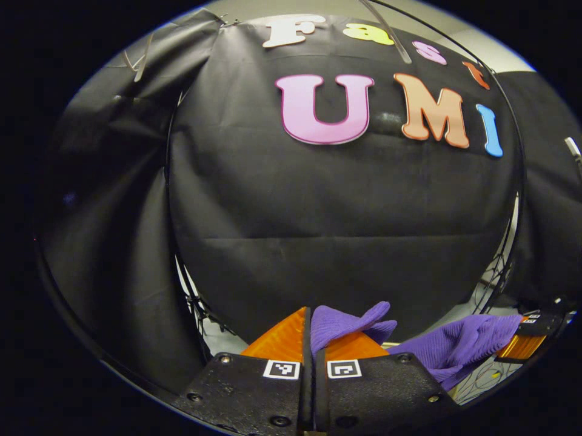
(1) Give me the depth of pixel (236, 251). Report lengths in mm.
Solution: 514 millimeters
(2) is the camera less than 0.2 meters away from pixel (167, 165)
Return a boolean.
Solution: false
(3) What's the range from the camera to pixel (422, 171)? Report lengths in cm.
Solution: 45.8 centimeters
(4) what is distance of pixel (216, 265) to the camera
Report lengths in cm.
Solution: 52.3 centimeters
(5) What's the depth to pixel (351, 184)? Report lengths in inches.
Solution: 19.0 inches
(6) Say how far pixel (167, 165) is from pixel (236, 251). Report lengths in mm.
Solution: 351 millimeters
